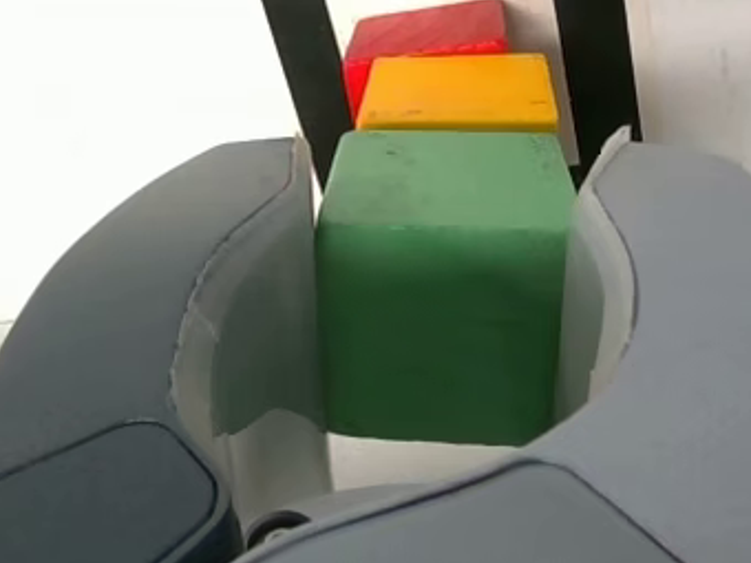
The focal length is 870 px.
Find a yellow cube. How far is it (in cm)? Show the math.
Position in the image: (414, 91)
Endpoints: (367, 93), (553, 93)
Span in the image = 553 − 367 = 186 px
Physical span ≈ 3.9 cm
Depth = focal length × physical span / span in the image = 870 × 3.9 / 186 = 18.2 cm
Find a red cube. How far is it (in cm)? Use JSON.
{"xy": [467, 27], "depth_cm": 22.0}
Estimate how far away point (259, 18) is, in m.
0.251
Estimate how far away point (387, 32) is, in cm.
23.0
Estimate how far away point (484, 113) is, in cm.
17.0
